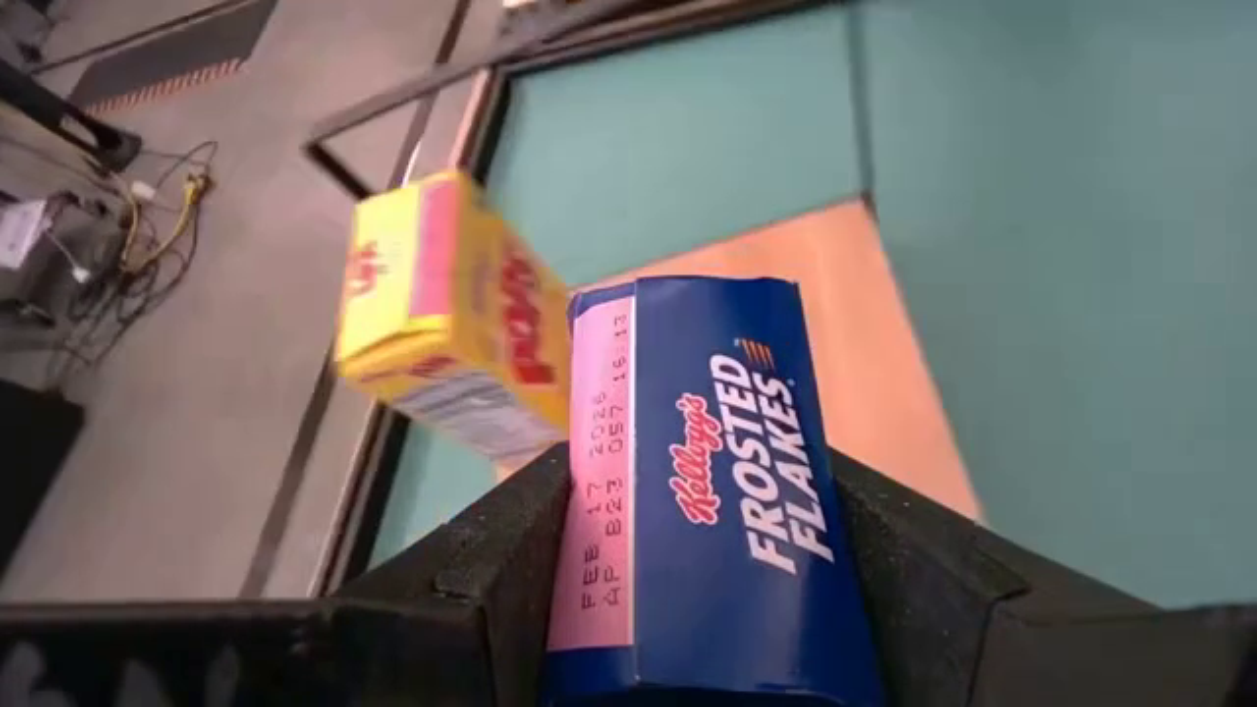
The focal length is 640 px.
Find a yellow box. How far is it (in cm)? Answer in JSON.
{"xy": [452, 340], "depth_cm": 18.5}
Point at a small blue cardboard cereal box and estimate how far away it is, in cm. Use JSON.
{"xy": [710, 611], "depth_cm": 7.9}
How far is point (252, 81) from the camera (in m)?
2.722
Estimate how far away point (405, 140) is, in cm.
210.2
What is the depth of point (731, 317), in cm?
10.2
